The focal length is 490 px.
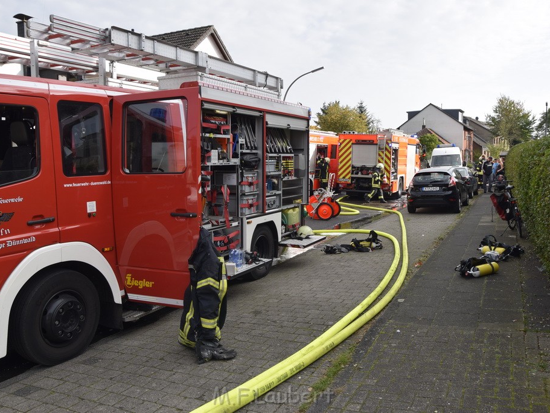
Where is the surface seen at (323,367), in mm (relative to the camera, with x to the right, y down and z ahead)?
(438, 1446, 4409)

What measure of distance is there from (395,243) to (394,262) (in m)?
1.57

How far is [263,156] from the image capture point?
23.9 ft

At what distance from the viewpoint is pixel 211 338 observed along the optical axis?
463 centimetres

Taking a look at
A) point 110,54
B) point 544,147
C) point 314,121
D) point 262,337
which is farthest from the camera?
point 314,121

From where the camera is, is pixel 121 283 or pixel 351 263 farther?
pixel 351 263

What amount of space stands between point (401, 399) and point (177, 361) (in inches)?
82.9

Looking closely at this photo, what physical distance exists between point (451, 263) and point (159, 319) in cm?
490

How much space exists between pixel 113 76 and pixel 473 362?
17.1ft

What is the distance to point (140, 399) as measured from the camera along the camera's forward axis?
12.8 ft

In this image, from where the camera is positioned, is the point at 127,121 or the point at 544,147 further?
the point at 544,147

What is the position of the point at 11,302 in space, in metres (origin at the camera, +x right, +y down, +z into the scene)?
(-2.29, 0.83, 4.26)

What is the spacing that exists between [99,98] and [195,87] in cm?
107

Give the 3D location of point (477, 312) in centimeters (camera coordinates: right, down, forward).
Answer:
(231, 121, 562)

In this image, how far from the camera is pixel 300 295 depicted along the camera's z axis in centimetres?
675

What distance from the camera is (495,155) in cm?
5692

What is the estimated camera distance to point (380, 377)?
4.15m

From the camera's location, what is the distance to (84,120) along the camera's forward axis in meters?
5.20

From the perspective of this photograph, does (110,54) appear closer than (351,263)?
Yes

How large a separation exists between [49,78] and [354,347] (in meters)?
4.33

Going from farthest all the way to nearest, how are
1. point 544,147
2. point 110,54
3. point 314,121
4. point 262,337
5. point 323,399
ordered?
point 314,121 → point 544,147 → point 110,54 → point 262,337 → point 323,399

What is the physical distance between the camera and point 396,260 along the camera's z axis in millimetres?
8238

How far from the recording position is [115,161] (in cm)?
553
